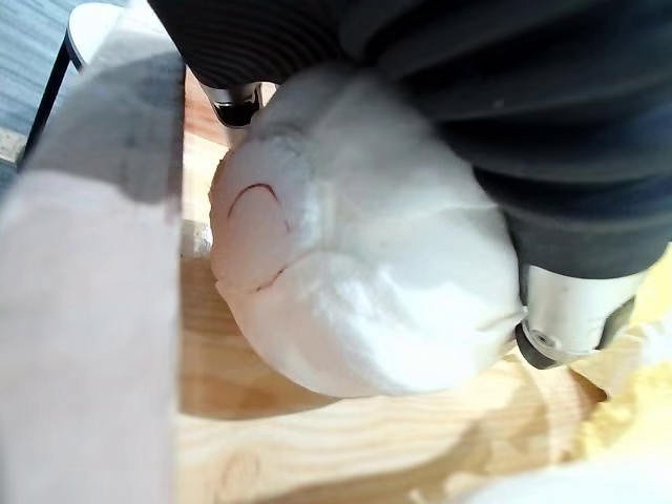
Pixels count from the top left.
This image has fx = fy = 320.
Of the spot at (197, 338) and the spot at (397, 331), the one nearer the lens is the spot at (397, 331).
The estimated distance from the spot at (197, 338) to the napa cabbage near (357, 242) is 0.078 meters.
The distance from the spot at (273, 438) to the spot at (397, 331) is 0.072 meters.
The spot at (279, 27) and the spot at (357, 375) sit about 0.078 meters from each other.
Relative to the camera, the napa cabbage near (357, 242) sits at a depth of 0.068 meters.
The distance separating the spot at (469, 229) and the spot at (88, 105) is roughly 0.116 meters.
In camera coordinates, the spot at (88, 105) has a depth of 0.096 meters.
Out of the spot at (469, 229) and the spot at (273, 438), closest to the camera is the spot at (469, 229).
